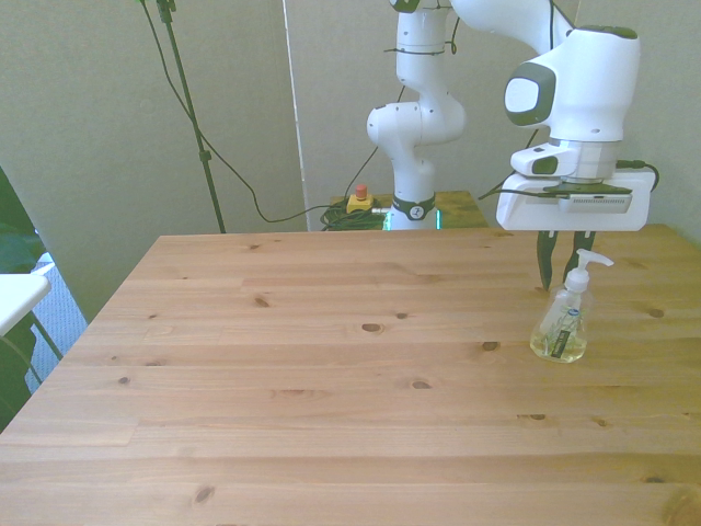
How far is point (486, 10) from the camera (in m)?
0.69
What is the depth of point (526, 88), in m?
0.58
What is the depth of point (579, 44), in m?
0.52
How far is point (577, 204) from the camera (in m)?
0.59
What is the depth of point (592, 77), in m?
0.51
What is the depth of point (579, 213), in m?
0.59
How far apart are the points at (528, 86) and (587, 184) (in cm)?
15.3
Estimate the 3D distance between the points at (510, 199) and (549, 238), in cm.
8.7
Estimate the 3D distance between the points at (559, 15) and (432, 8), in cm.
26.7
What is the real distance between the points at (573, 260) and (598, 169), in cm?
14.9
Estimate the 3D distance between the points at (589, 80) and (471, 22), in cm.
28.6
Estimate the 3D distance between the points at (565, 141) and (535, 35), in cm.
26.6
